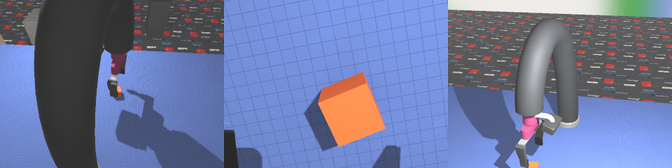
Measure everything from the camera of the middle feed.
From this vantage point, how far off is the block at (350, 110) (cm)? Format: JSON
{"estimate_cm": 15.9}
How far are pixel (294, 86) and the block at (350, 110) from each other (cm)? Format: JSON
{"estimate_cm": 4.5}
How far is pixel (425, 159) away from pixel (308, 150) (cm)? Format: JSON
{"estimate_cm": 7.8}
